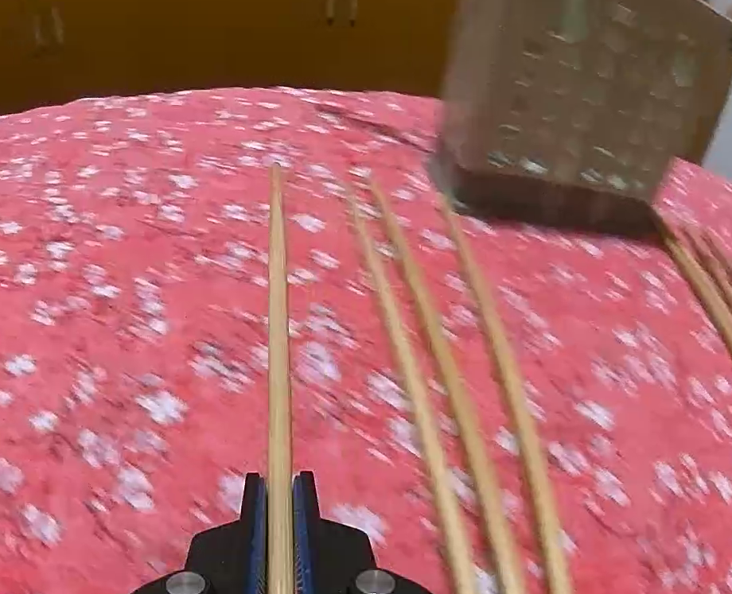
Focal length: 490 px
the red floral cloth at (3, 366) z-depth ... 5 in
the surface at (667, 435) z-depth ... 6 in
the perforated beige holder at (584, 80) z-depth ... 7 in
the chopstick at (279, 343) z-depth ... 6 in
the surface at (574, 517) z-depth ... 5 in
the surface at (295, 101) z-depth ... 12 in
